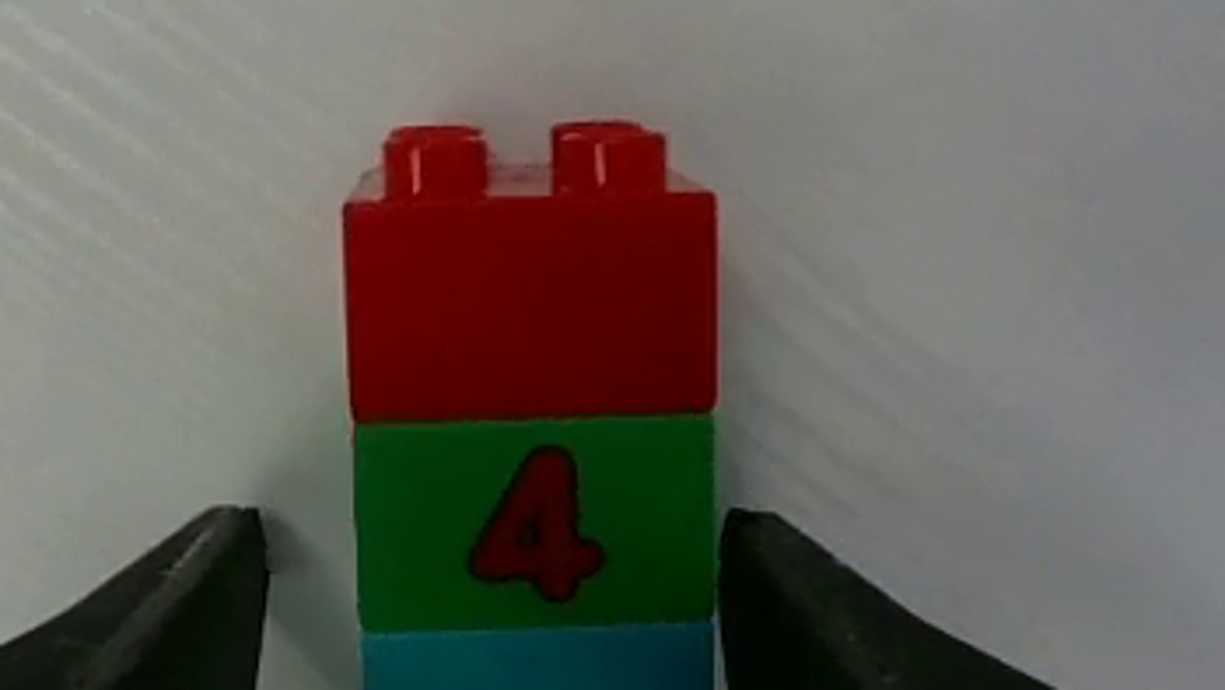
<question>Please work out how wide the green brick at pixel 432,481 is.</question>
<answer>1.9 cm</answer>
<question>What is the longest measurement of the green brick at pixel 432,481?
[A] 3.2 cm
[B] 4.7 cm</question>
<answer>A</answer>
<question>Depth estimate for the green brick at pixel 432,481, please.
[A] 20.8 cm
[B] 12.1 cm
[C] 35.7 cm</question>
<answer>B</answer>
